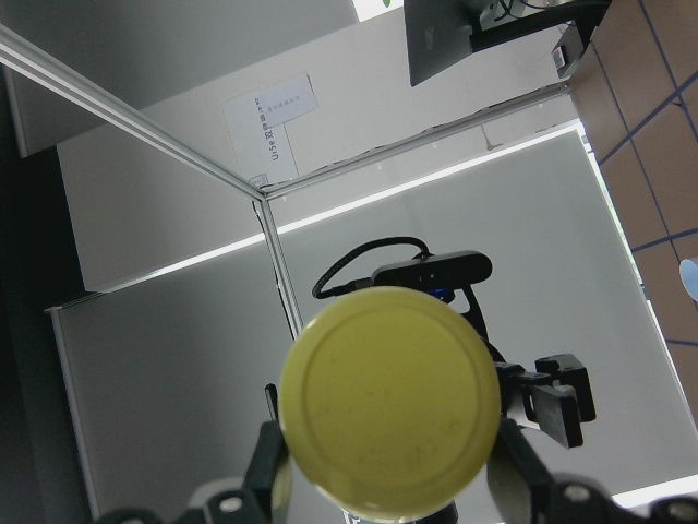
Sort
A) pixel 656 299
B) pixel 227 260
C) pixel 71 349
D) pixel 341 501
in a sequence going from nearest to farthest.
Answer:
pixel 341 501, pixel 656 299, pixel 227 260, pixel 71 349

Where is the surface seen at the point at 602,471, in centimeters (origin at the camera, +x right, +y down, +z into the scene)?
(110.9, 92.2, 223.1)

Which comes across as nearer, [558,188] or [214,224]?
[558,188]

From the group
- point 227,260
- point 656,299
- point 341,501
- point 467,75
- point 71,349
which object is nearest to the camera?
point 341,501

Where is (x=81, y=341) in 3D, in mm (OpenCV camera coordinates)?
(-1569, 459, 2943)

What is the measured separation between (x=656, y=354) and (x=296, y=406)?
8.267 feet

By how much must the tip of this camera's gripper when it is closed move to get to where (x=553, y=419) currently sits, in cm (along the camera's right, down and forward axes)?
(7.7, 1.1, 6.2)

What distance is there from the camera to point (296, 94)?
2.787 m

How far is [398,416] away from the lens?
134 millimetres

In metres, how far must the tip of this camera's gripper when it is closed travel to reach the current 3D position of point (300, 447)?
0.038

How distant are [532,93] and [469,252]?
1.210m

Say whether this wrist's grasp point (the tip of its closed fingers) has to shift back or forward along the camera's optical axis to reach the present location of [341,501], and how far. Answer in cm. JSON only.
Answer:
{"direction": "back", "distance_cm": 2.9}

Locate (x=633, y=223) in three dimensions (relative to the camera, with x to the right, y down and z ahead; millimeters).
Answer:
(696, -96, 1250)

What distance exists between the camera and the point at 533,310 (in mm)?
2348

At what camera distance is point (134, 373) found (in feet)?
9.336

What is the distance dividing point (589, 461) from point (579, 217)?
109.1 cm

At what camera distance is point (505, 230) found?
240.6cm

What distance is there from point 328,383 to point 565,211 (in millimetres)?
2446

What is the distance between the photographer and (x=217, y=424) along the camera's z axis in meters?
2.705

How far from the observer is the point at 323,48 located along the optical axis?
2770mm

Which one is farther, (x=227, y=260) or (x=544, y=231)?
(x=227, y=260)

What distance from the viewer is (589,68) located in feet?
3.977

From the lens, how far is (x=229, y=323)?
8.963ft

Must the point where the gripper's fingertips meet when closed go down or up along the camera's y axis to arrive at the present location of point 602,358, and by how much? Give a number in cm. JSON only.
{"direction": "down", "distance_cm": 37.5}

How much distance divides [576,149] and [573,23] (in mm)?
1280

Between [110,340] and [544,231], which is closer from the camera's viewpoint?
[544,231]

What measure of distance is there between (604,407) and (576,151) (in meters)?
1.171
